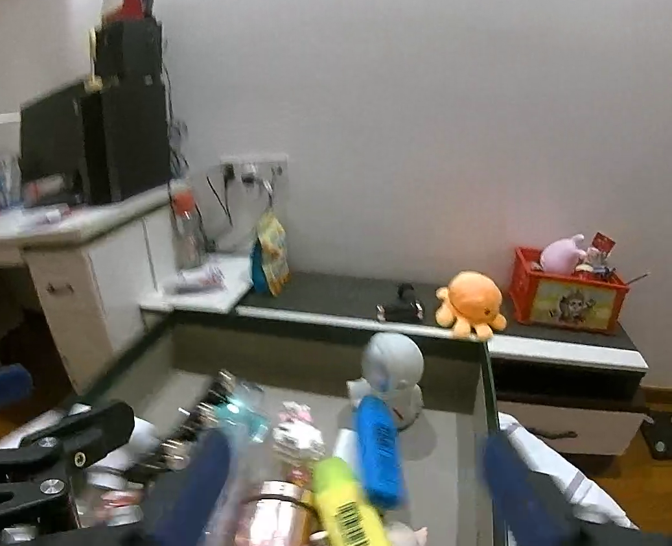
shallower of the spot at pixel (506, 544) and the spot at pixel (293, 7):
the spot at pixel (506, 544)
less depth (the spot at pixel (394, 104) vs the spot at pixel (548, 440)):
the spot at pixel (548, 440)
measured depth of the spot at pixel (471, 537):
0.180 meters
